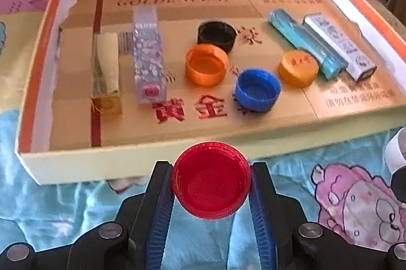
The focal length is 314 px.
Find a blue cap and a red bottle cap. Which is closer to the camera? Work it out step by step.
Blue cap: at (257, 90), depth ~ 21.6 cm
Red bottle cap: at (211, 181), depth ~ 12.2 cm
Depths: 12.2 < 21.6
Answer: red bottle cap
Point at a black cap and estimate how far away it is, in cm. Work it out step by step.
Position in the image: (216, 35)
Opposite edges: (198, 28), (235, 41)
Apparent size = sqrt((235 - 198)**2 + (41 - 28)**2) = 39 px
Real size ~ 3.1 cm
Depth = focal length * real size / apparent size = 314 * 3.1 / 39 = 25.0 cm
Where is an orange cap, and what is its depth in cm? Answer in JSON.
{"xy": [206, 64], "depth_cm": 22.8}
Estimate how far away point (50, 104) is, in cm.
19.0
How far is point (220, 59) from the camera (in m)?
0.227
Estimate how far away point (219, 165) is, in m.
0.123
